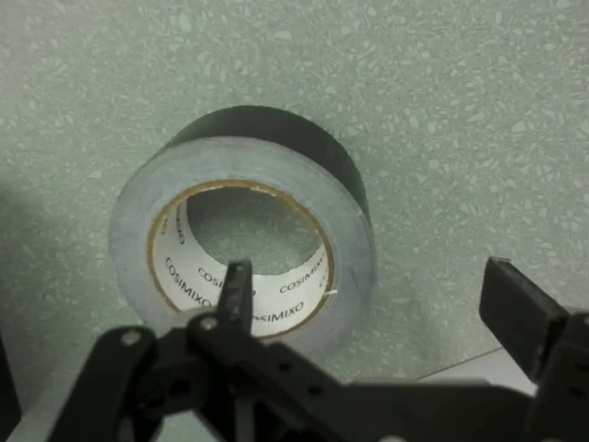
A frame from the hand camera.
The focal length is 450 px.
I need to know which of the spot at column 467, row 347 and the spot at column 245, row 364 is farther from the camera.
The spot at column 467, row 347
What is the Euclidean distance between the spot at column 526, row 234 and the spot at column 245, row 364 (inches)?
Roughly 7.4 in
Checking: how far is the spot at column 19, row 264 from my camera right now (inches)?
Roughly 10.5 in
